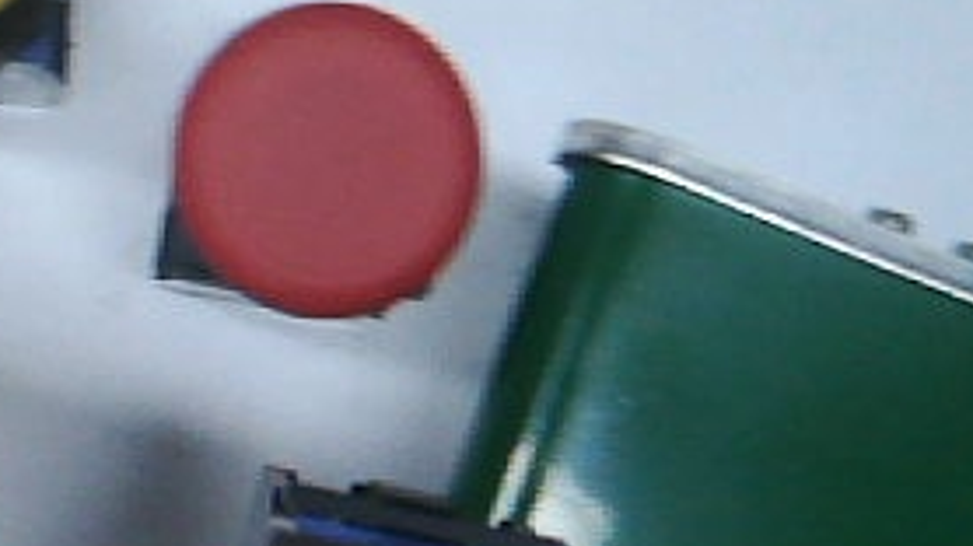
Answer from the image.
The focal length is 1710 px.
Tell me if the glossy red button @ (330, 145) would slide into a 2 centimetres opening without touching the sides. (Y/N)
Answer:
N.
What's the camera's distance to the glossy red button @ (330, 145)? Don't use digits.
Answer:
Twenty-one centimetres.
